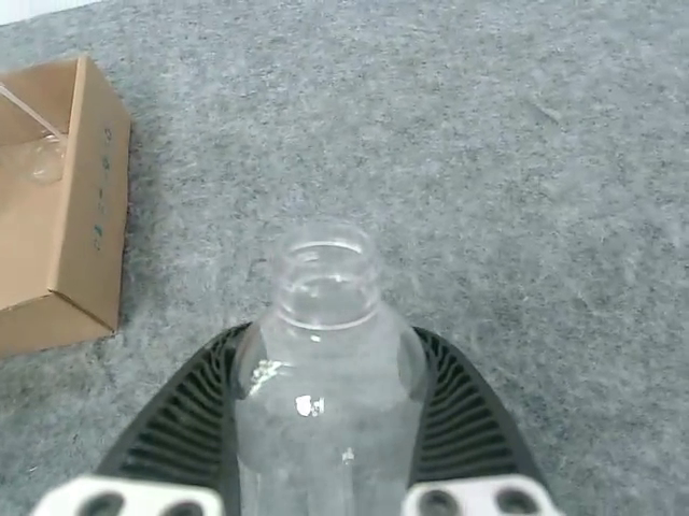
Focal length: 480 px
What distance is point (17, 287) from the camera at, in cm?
27.9 centimetres or so.
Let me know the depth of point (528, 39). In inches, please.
Point (528, 39) sits about 13.4 inches away.
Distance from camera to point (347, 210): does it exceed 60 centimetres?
no
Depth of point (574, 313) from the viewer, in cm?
The depth is 23.6 centimetres.
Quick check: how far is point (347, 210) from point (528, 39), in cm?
Around 18.6 centimetres, point to point.
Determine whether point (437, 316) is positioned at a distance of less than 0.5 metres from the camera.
yes
